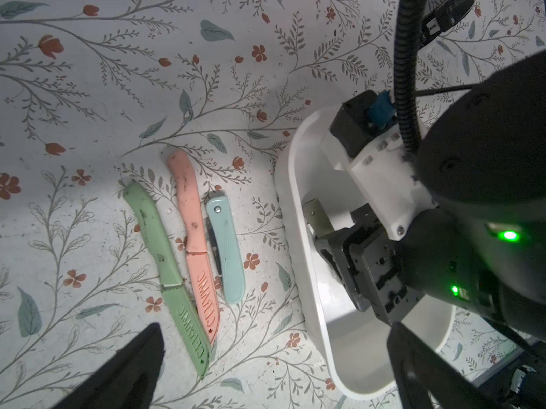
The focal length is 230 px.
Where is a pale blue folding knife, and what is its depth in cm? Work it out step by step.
Position in the image: (225, 247)
Edge pixels: (212, 250), (238, 244)
Apparent size = √((238 - 212)² + (250 - 244)²) = 27 px
True size ≈ 2.5 cm
Distance = focal length × true size / apparent size = 230 × 2.5 / 27 = 21.3 cm
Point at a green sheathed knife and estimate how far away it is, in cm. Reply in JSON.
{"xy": [173, 262], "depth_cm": 19.8}
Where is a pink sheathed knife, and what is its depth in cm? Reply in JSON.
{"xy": [195, 241], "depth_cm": 20.6}
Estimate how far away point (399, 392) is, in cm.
8.7
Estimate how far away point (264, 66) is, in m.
0.24
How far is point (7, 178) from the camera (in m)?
0.17
